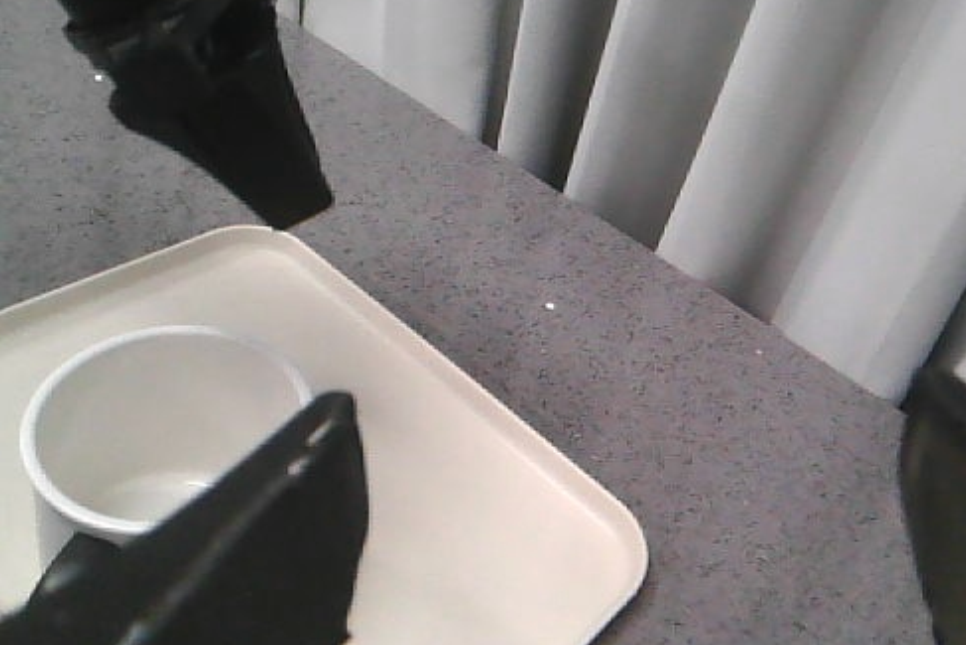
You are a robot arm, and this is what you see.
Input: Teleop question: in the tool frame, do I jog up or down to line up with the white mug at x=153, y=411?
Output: down
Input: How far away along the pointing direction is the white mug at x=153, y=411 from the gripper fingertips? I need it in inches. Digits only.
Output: 9.5
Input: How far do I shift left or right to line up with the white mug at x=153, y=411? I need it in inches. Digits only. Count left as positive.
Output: 7.7
